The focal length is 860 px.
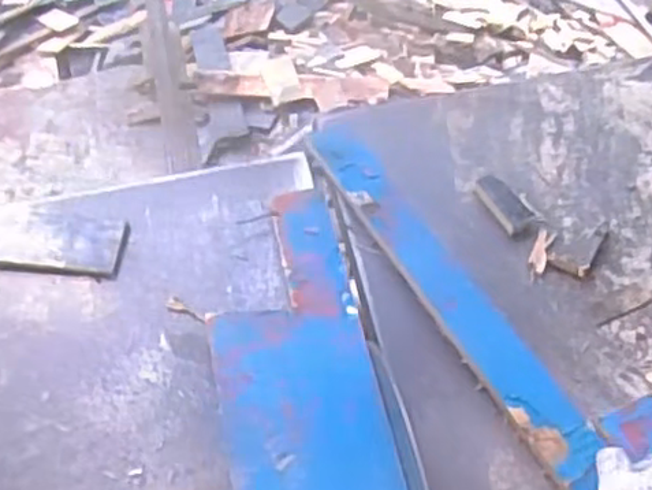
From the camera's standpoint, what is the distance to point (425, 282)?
74.8 centimetres

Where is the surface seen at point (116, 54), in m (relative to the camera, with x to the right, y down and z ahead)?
(-0.480, -0.437, 1.957)

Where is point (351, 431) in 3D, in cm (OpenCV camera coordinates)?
(2.0, 14.2, 65.8)

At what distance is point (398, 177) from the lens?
31.83 inches

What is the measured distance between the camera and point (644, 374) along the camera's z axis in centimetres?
70.2

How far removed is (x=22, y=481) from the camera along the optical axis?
659 mm

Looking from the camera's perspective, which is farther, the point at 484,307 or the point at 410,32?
the point at 410,32

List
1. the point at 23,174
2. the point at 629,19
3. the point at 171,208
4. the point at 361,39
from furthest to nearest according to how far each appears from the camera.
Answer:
the point at 629,19 → the point at 361,39 → the point at 23,174 → the point at 171,208

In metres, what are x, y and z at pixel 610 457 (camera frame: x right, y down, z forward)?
(0.194, 0.145, 0.596)

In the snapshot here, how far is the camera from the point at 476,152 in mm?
837

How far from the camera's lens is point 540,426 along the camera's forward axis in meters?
0.662

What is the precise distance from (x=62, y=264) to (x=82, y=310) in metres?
0.049

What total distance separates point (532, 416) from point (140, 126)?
0.563 m

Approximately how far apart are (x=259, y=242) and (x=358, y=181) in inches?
4.36

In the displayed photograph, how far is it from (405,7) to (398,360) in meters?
1.333

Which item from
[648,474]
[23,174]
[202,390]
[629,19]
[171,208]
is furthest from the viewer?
[629,19]

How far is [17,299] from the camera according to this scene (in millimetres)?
752

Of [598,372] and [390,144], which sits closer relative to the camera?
[598,372]

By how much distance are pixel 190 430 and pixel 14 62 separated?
1.517 m

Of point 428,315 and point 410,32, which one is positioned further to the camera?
point 410,32

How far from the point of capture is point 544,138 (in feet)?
2.789

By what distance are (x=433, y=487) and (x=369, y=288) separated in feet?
0.607

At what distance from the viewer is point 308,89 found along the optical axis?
156.1 cm
